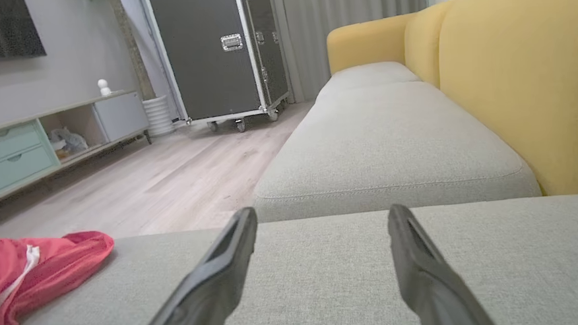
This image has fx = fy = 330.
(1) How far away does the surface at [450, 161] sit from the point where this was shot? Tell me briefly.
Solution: I'd estimate 57.9 cm.
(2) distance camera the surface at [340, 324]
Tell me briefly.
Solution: Approximately 24.6 cm.
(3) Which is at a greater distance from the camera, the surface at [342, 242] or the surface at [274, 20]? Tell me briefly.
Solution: The surface at [274, 20] is the more distant one.
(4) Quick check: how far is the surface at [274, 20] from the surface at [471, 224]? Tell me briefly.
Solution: About 328.5 cm.
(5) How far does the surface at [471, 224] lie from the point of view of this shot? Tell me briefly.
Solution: About 34.8 cm from the camera.
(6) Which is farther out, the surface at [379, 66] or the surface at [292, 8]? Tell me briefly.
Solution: The surface at [292, 8] is further away.
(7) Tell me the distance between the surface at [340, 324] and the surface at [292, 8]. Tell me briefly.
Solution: It comes to 362.6 cm.
